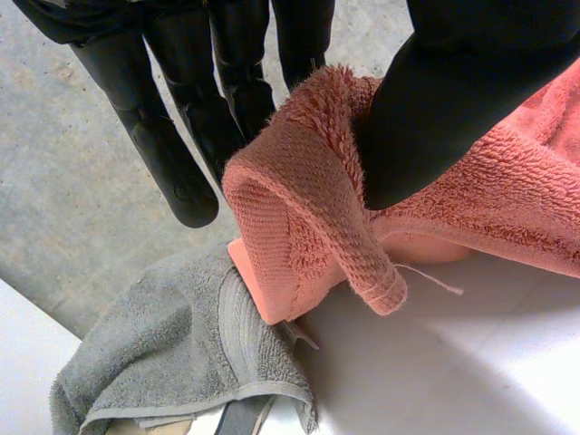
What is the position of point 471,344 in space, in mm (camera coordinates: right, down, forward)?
(107, 74, 210)

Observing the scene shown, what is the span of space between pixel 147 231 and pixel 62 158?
0.613 feet

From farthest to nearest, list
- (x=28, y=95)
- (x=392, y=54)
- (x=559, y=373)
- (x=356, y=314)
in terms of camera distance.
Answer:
(x=392, y=54)
(x=28, y=95)
(x=356, y=314)
(x=559, y=373)

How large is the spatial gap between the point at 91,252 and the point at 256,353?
50.9 cm

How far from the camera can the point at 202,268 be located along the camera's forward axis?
1.091ft

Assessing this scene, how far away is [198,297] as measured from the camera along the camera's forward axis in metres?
0.311

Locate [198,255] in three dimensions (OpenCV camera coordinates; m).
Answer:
(-0.092, 0.035, 0.356)

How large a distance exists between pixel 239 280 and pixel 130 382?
0.147 m

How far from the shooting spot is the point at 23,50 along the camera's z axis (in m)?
0.561

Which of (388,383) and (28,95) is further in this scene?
(28,95)

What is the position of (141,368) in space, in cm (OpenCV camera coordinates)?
(-14.3, 14.1, 33.8)

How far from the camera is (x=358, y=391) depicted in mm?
236

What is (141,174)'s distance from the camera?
644 mm

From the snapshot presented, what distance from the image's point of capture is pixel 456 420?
18.4 centimetres

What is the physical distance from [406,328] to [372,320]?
0.107ft

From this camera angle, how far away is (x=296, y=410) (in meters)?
0.254

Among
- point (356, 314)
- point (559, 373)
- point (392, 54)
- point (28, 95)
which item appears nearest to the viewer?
point (559, 373)

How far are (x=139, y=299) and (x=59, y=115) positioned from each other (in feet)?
1.347

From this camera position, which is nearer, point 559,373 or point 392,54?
point 559,373

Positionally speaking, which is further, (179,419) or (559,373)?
(179,419)

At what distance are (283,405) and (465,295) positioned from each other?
15.4cm

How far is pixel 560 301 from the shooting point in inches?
7.73

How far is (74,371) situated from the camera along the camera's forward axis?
350mm
